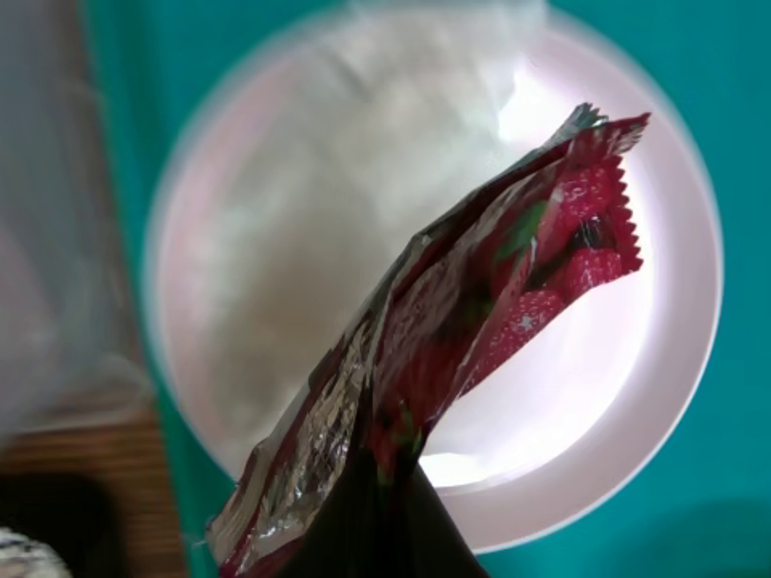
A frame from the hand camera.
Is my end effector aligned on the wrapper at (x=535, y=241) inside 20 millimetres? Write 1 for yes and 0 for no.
0
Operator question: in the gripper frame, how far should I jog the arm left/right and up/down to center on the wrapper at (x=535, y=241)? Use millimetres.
You'd move 27 millimetres to the right and 40 millimetres up.
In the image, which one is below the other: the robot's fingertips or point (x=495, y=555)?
Point (x=495, y=555) appears below the robot's fingertips in the image.
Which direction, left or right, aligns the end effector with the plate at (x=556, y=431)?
Right, judging by the image.
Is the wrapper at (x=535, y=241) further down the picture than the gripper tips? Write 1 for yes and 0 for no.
0.
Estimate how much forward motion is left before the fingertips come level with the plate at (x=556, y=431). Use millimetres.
About 88 millimetres.
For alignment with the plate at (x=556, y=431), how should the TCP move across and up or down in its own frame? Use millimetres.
To center the plate at (x=556, y=431) on the tool axis, the gripper moves 67 millimetres to the right and 67 millimetres down.
